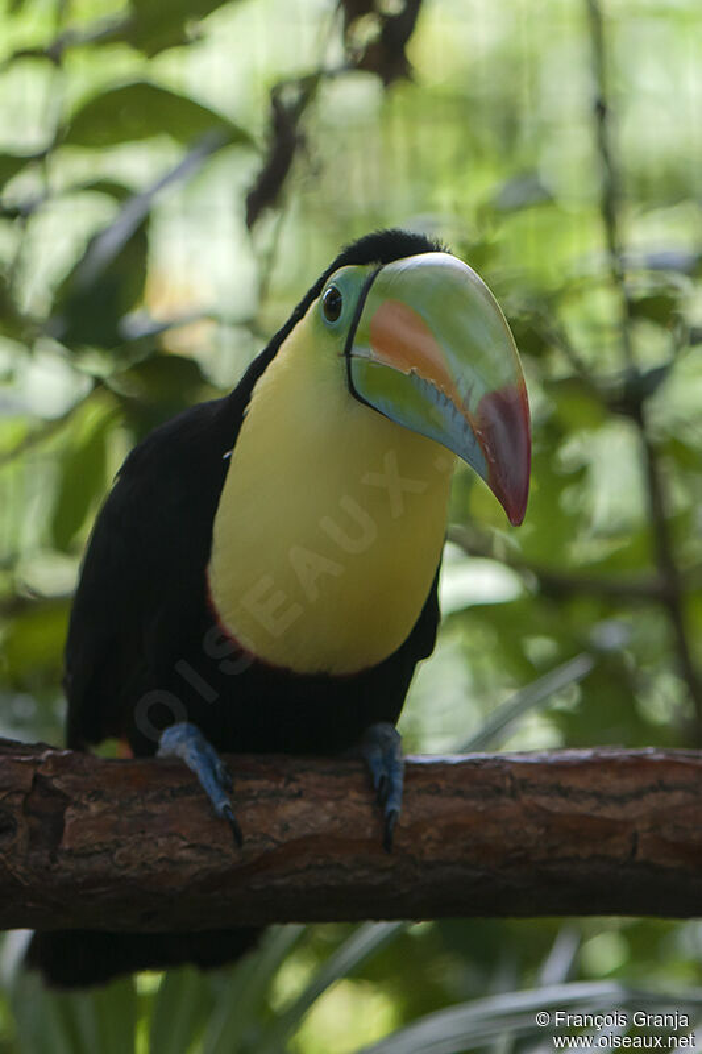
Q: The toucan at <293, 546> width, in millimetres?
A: 149 mm
